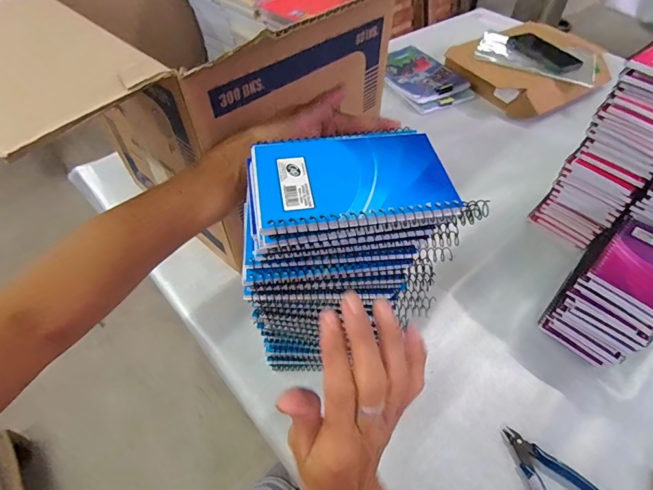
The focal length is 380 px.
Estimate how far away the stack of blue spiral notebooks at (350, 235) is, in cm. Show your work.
Edges: (242, 215), (487, 215)
True size: about 19.7 cm
Size in pixels = 487 - 242 = 245 px
Distance = focal length * true size / size in pixels = 380 * 19.7 / 245 = 30.6 cm
